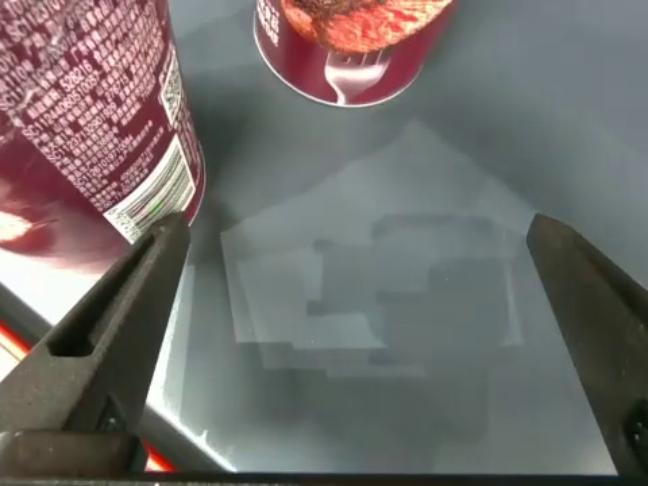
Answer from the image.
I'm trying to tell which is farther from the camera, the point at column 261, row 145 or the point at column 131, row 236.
It would be the point at column 261, row 145.

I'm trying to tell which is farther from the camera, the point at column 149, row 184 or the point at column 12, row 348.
It would be the point at column 12, row 348.

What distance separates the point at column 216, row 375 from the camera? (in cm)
Maybe 13 cm.

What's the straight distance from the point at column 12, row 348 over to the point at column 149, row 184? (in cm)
Approximately 8 cm.

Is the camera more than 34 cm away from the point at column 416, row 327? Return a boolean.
false

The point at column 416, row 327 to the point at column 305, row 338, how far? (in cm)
Around 4 cm.

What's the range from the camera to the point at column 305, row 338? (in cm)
13 cm.

